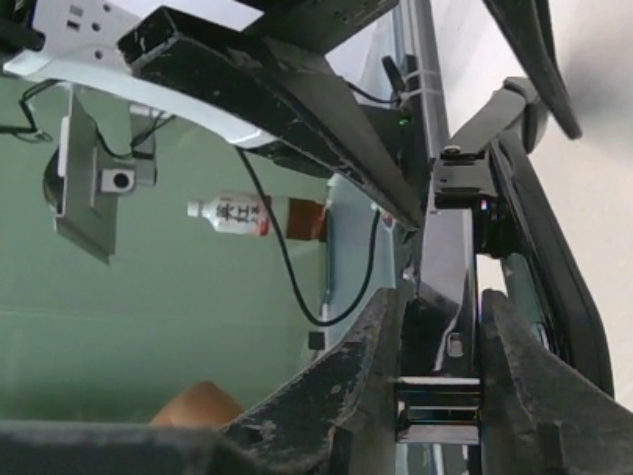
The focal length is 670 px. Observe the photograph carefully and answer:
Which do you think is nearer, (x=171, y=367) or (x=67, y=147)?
(x=67, y=147)

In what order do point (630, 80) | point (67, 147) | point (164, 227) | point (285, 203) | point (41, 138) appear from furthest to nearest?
point (164, 227) → point (285, 203) → point (41, 138) → point (67, 147) → point (630, 80)

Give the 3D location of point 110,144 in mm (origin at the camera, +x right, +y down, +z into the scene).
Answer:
(-319, -148, 1146)

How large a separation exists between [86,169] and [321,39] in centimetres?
86.9

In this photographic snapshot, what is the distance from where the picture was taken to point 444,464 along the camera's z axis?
0.460 meters

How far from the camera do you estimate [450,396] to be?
0.390ft

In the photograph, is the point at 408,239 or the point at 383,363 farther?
the point at 408,239

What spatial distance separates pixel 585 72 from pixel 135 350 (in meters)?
1.621

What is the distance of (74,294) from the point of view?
1779mm

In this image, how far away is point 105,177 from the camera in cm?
114.0

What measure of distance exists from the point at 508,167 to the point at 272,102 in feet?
0.256

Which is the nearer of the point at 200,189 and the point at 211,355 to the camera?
the point at 200,189

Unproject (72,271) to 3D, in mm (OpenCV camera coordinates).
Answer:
(-578, 81, 1774)

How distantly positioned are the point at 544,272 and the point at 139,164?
1043 mm

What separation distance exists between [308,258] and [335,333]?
354 mm

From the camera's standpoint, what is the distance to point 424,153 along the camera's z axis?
592 mm

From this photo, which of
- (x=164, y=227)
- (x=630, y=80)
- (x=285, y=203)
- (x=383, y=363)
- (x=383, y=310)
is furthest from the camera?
(x=164, y=227)

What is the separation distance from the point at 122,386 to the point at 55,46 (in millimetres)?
1461

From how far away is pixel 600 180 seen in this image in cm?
29.7

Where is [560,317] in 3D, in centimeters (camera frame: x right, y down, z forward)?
(5.7, 1.9, 15.1)

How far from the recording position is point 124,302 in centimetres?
178.4

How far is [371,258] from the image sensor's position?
73.6 cm

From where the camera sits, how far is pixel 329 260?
1047mm
